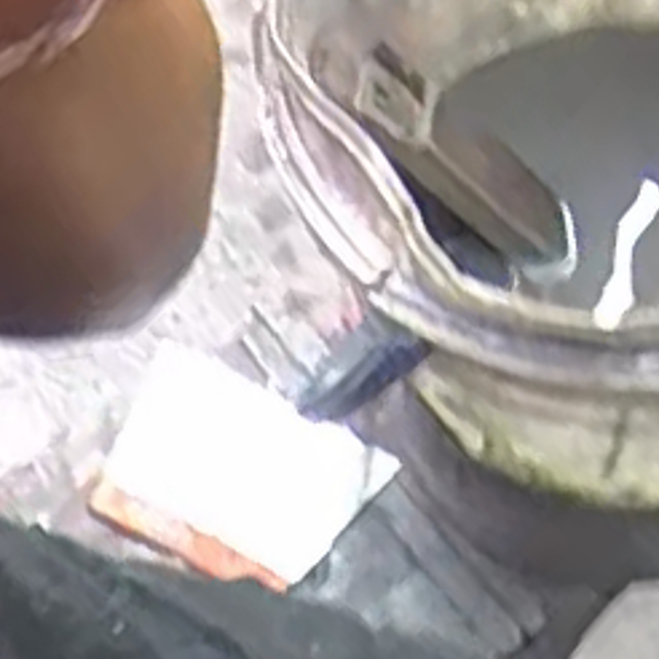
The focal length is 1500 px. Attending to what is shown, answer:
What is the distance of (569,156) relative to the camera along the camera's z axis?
0.85 metres

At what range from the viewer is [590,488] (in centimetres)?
61.7

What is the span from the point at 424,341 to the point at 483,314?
25 mm

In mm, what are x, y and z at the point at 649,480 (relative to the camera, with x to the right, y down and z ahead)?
(131, 62, 604)

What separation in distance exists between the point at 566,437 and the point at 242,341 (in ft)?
1.00

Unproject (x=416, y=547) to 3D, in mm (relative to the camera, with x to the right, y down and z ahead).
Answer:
(45, 113, 770)

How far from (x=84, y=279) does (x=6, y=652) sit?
168 millimetres

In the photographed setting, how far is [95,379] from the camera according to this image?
75.11 inches

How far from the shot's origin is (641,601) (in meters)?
1.67

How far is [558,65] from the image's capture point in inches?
32.34

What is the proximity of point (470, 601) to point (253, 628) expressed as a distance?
302 millimetres

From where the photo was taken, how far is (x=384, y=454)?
31.44 inches

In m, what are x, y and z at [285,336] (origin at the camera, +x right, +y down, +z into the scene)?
(-0.024, 0.004, 0.841)

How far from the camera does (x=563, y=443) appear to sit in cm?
58.4

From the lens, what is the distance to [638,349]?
0.49 metres

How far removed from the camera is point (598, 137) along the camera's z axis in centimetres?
82.1

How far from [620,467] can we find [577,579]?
0.662 feet
